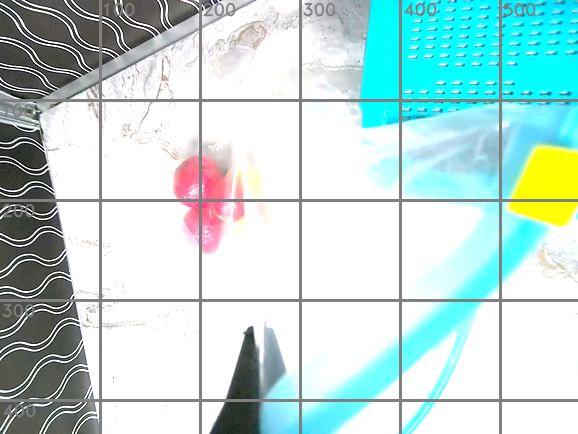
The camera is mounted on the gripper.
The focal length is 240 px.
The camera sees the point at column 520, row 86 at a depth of 27 centimetres.
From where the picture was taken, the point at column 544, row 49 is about 26 centimetres away.
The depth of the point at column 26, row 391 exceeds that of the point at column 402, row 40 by 7 centimetres.
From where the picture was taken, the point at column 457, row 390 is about 30 centimetres away.
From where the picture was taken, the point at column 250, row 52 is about 31 centimetres away.
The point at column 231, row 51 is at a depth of 31 centimetres.
